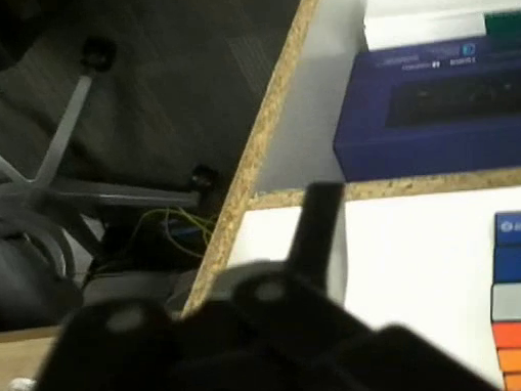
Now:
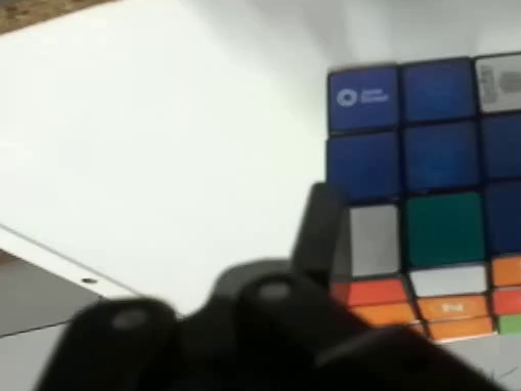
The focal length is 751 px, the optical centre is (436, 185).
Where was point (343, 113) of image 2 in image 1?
moved
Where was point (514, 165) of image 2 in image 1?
moved
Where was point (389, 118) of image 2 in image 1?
moved
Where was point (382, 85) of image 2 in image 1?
moved
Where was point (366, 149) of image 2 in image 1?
moved
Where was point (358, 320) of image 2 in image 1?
on the gripper
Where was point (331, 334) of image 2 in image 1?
on the gripper
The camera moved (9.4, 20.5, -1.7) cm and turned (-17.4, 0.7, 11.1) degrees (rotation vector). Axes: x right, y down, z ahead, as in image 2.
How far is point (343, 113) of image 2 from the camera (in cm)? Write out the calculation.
Same point in image 1: it moved, so can't triangulate
Depth by eye ≈ 20.6 cm
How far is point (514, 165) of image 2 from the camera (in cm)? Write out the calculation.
Same point in image 1: it moved, so can't triangulate
Depth by eye ≈ 19.4 cm
